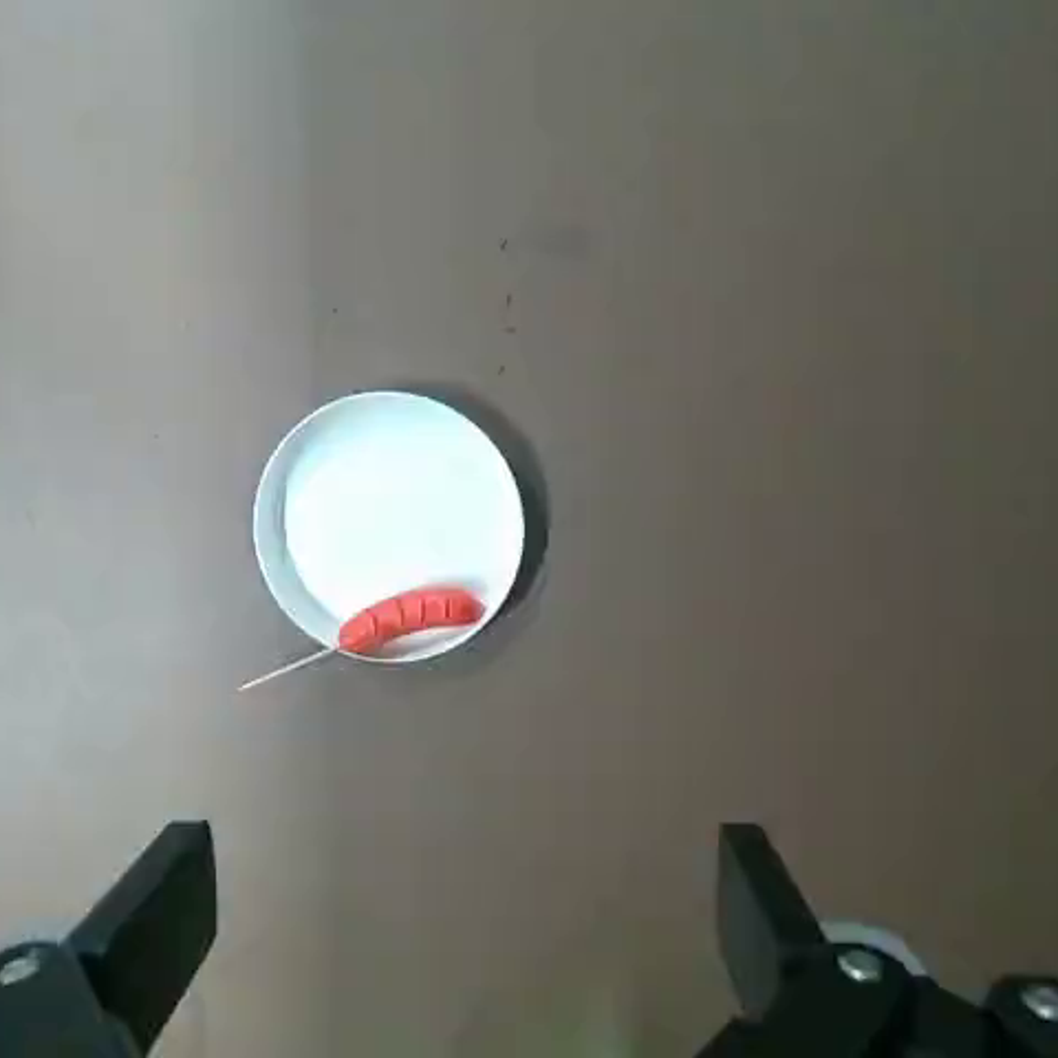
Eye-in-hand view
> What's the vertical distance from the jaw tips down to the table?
Approximately 44.1 centimeters
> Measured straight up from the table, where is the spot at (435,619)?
Approximately 1.9 centimeters
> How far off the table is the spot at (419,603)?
Approximately 1.9 centimeters
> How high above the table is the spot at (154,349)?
Approximately 0.0 centimeters
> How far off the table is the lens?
Approximately 58.9 centimeters
